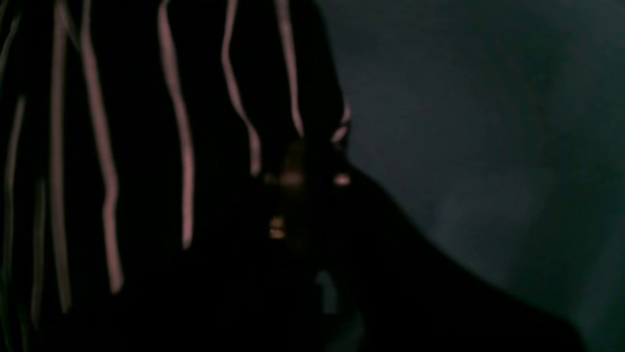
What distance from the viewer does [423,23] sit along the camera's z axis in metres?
0.096

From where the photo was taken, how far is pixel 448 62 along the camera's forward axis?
3.76 inches

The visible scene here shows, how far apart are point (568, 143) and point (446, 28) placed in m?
0.059

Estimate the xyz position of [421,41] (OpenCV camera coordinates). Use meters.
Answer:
(0.039, -0.048, 0.096)

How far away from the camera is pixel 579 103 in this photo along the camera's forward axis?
0.091 meters

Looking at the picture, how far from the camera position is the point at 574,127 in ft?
0.304

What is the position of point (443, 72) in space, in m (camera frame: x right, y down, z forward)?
(0.046, -0.037, 0.095)

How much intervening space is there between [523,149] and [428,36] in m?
0.052

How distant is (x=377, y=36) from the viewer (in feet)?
0.320

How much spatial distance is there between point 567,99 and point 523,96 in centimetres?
1.4

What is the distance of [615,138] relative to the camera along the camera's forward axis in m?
0.090

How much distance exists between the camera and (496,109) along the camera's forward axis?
96 mm

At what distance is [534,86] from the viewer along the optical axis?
94 mm

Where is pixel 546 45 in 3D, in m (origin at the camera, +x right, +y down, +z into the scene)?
(0.081, -0.045, 0.091)

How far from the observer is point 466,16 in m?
0.094

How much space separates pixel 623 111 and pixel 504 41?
0.046 m
